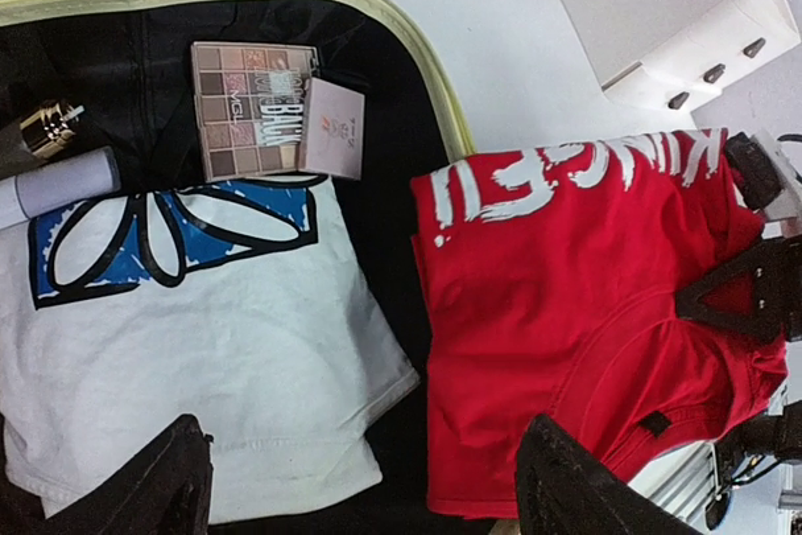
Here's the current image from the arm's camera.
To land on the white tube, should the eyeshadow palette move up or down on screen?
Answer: down
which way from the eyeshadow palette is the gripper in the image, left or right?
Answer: right
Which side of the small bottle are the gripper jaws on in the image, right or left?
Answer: right
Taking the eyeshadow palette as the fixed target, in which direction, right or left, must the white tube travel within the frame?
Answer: right
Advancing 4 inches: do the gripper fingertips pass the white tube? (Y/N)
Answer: N
